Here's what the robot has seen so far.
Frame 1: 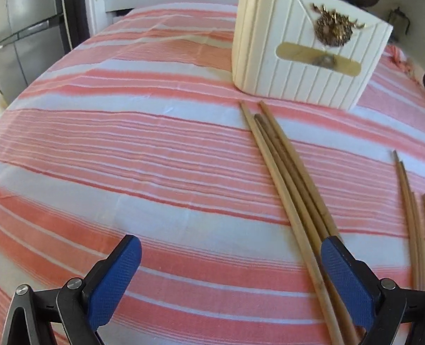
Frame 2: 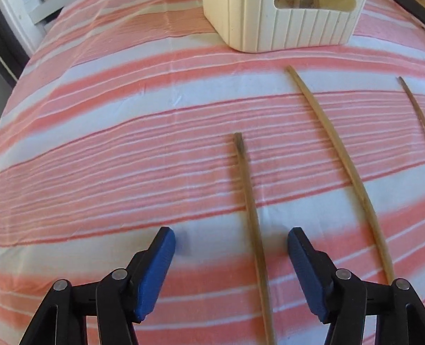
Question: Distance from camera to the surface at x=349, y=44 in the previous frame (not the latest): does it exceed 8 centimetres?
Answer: Yes.

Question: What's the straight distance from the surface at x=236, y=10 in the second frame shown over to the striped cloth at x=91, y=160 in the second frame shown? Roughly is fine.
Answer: Approximately 17 centimetres.

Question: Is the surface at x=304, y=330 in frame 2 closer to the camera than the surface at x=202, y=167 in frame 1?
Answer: Yes.

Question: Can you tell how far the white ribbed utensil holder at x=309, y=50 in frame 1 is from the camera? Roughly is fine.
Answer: Approximately 16 centimetres.

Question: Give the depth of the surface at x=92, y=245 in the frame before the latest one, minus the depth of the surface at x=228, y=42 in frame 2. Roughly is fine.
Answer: -6 centimetres.

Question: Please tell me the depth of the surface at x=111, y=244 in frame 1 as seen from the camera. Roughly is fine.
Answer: Approximately 12 centimetres.

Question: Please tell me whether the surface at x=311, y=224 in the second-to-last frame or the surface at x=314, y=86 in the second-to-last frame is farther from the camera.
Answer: The surface at x=314, y=86 in the second-to-last frame.

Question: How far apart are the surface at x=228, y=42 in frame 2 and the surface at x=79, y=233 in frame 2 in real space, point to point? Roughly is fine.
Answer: Approximately 20 centimetres.

